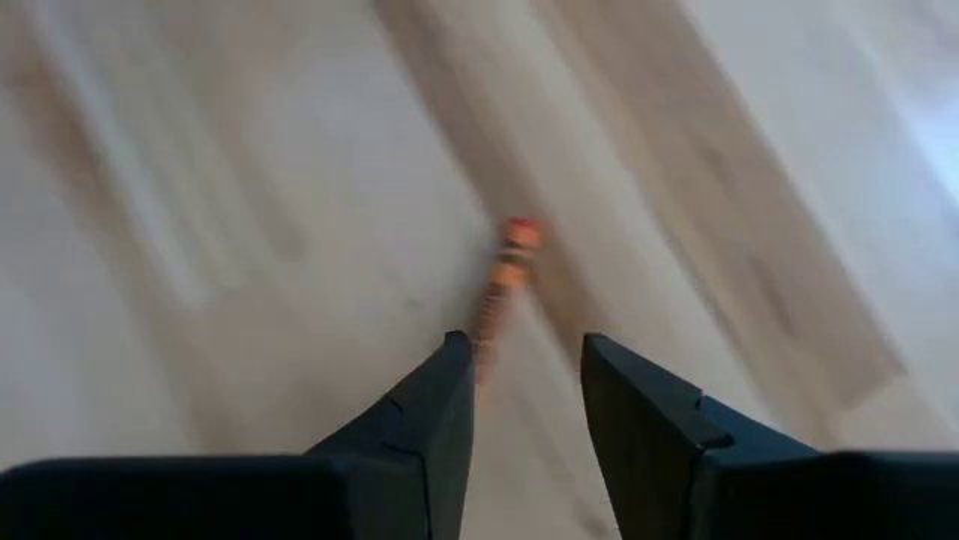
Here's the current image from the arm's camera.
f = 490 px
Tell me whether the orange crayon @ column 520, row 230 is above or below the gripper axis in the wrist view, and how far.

1.9 cm up

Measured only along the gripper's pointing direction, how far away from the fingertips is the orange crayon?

3.4 cm

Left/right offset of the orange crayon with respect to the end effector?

0.2 cm left

